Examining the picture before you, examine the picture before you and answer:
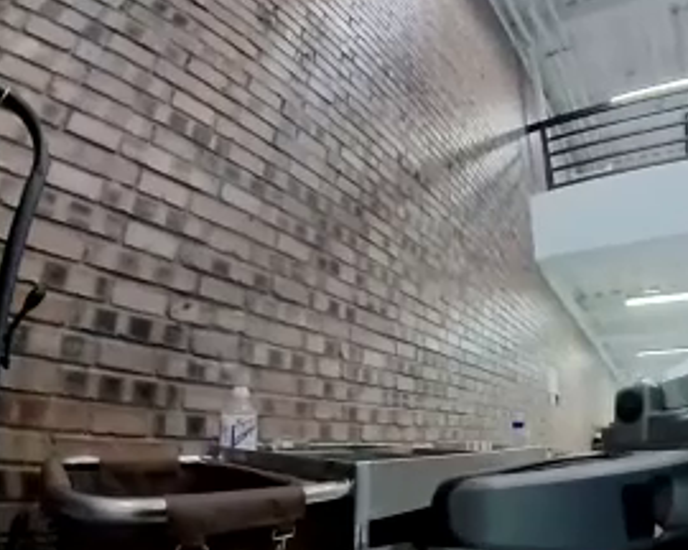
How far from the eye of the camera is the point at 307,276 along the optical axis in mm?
1104

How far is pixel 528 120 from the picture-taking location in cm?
368.0

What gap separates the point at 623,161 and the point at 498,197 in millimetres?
1527

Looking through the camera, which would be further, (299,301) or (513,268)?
(513,268)

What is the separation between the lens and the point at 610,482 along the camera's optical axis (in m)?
0.10

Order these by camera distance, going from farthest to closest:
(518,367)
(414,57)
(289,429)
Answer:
(518,367) → (414,57) → (289,429)

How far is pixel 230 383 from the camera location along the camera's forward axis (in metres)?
0.85

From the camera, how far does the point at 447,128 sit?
2.06 meters

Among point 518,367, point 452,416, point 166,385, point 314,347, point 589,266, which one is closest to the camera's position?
point 166,385

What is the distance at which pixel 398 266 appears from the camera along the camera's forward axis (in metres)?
1.46

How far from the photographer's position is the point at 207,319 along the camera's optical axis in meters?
0.86

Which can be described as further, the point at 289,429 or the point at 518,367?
the point at 518,367

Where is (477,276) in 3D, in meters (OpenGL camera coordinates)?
(0.712, 0.010, -2.000)

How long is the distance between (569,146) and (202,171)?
343.2cm

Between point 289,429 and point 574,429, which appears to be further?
point 574,429

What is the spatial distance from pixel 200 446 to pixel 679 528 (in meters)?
0.84

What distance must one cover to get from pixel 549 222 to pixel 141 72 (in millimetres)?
2966

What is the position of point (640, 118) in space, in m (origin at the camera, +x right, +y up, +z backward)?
(2.525, 1.549, -2.812)

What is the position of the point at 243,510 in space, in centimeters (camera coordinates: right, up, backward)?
(-10.9, -22.7, -33.6)

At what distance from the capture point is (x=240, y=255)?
0.96 meters

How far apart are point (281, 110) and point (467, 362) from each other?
4.328ft

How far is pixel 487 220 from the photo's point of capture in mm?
2256

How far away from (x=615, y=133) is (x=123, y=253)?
12.603 ft
